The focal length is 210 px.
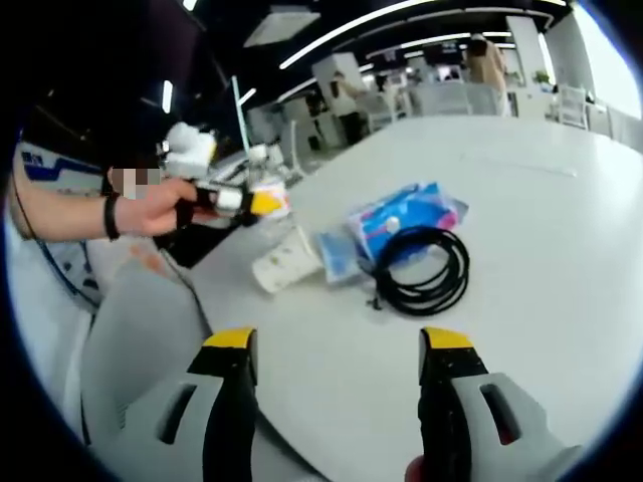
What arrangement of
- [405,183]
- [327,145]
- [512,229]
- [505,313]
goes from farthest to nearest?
[327,145] > [405,183] > [512,229] > [505,313]

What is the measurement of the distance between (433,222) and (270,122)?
430.9 centimetres

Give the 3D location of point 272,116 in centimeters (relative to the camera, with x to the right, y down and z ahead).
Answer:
(-114.5, -234.7, 363.8)

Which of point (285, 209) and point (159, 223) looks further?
point (285, 209)

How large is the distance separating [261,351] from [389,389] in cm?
14.7

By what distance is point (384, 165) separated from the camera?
513 mm

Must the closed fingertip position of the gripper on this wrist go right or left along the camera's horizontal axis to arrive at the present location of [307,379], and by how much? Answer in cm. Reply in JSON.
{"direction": "left", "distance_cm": 3.3}

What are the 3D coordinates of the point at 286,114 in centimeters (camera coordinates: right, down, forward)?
(-85.1, -234.2, 360.2)

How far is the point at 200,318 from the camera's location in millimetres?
302

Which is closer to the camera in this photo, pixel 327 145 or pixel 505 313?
pixel 505 313

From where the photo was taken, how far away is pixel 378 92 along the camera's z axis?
240.3 centimetres

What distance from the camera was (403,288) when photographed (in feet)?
0.646

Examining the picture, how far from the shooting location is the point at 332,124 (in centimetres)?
339.4

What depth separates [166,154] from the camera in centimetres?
21.0

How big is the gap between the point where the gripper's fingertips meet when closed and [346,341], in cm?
8.0

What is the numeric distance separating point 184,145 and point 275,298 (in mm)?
241

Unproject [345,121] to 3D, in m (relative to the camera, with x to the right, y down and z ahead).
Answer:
(0.231, -1.855, 3.091)

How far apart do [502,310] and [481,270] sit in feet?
0.183

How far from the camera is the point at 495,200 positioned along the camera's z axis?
0.845 ft

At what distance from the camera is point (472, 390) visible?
0.158 ft

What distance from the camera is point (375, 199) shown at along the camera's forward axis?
390mm

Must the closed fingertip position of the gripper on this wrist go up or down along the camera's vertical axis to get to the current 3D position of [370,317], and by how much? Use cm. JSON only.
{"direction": "down", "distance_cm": 2.8}

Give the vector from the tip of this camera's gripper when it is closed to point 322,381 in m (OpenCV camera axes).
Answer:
(-0.019, 0.079, 0.036)

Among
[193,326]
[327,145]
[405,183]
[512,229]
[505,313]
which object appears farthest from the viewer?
[327,145]

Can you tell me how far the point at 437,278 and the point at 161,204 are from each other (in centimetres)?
33.3

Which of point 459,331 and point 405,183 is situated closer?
point 459,331

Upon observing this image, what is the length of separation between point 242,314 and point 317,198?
1.020 ft
